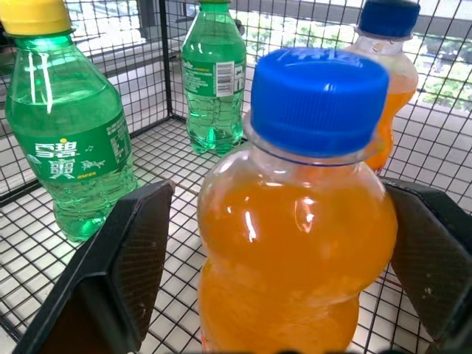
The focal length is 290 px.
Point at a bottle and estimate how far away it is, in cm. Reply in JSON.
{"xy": [310, 188], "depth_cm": 6.8}
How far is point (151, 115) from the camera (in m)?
0.39
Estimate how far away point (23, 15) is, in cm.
13.5
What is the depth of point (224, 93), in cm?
28.2
